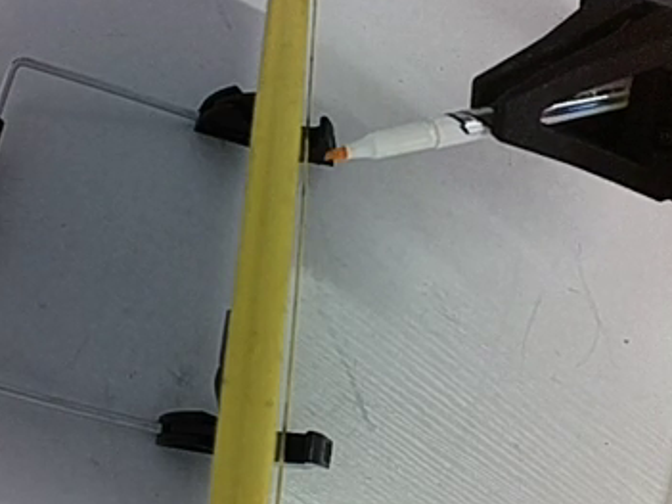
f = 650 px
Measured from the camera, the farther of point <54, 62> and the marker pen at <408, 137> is point <54, 62>.
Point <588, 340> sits 40 cm from the camera.
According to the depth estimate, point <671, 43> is 19 cm from the camera.
